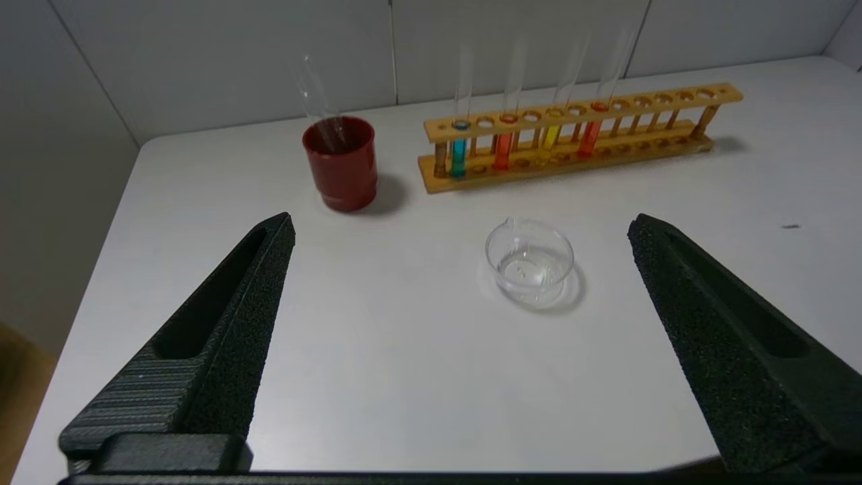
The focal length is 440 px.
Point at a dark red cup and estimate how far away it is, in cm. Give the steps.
Location: (342, 166)
Opposite edges: (312, 172), (374, 156)
Apparent size = sqrt((374 - 312)**2 + (172 - 156)**2) = 64 px
Actual size ~ 7.3 cm
Depth = focal length * actual size / apparent size = 440 * 7.3 / 64 = 50.2 cm
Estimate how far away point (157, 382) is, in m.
0.07
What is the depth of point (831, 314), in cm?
42.9
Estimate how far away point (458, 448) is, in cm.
35.4
